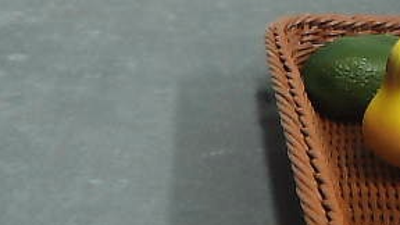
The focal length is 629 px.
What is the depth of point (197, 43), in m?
0.570
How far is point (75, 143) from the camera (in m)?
0.414
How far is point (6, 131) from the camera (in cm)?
42.7
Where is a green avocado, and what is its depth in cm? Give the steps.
Pixel: (352, 72)
Edge pixels: (326, 115), (357, 35)
Size in pixels = √((357 - 326)² + (115 - 35)²) = 86 px
True size ≈ 5.6 cm
Distance = focal length · true size / size in pixels = 629 · 5.6 / 86 = 41.0 cm
